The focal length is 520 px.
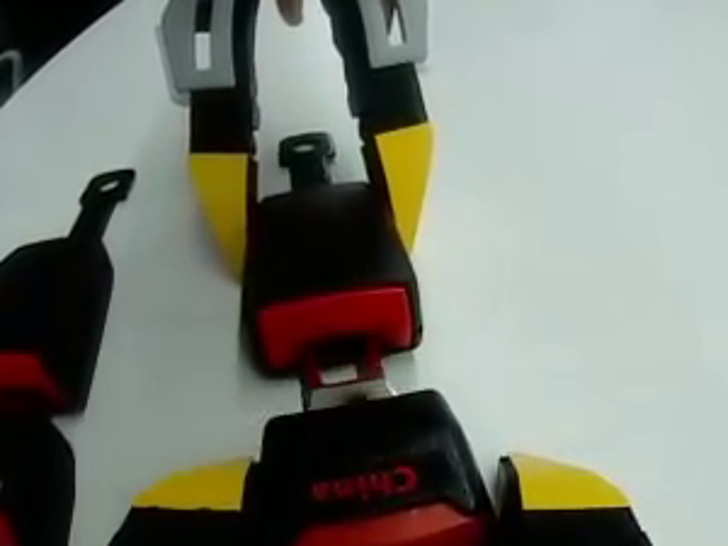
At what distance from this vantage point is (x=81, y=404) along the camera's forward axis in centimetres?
14.5

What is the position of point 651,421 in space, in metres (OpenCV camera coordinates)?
(0.086, 0.046, 0.133)

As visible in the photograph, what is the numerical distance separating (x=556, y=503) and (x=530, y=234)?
0.134 meters

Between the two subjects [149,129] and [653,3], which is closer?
[149,129]

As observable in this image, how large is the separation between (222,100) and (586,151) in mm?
189

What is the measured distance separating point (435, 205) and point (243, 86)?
3.85 inches

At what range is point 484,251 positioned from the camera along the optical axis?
0.643 feet

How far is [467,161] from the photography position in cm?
24.8

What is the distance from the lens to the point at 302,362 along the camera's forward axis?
149 millimetres

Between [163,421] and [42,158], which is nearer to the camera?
[163,421]

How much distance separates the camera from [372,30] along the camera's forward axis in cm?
16.3

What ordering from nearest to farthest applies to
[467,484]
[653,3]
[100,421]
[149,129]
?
[467,484] → [100,421] → [149,129] → [653,3]

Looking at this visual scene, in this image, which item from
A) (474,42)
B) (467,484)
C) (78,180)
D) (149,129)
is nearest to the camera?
(467,484)

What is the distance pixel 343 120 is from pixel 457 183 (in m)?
0.090

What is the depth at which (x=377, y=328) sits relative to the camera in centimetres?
14.7

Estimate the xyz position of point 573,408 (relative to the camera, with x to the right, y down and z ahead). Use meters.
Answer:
(0.062, 0.041, 0.140)

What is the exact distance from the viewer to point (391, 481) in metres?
0.102

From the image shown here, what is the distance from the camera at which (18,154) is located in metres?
0.305

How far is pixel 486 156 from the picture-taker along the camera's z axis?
0.825 ft

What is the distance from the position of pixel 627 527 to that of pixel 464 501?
0.115ft

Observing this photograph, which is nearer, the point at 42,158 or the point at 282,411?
the point at 282,411

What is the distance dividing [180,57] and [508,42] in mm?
321

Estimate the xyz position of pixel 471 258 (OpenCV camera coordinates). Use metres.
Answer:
(0.041, -0.005, 0.193)
